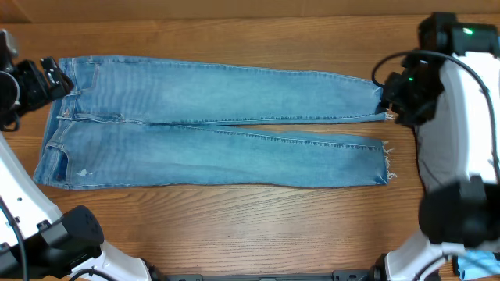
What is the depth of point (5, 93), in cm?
49.7
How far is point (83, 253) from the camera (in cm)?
48.0
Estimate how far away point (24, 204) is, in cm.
39.9
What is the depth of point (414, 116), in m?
0.673
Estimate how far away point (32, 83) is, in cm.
54.4
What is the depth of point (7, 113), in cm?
55.0
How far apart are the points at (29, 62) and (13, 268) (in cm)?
30.7
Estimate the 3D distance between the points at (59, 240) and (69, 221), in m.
0.026
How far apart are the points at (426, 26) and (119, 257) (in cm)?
66.1
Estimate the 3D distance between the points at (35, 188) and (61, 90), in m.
0.191
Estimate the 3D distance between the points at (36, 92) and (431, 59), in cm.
60.7
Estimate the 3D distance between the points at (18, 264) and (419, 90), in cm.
63.8
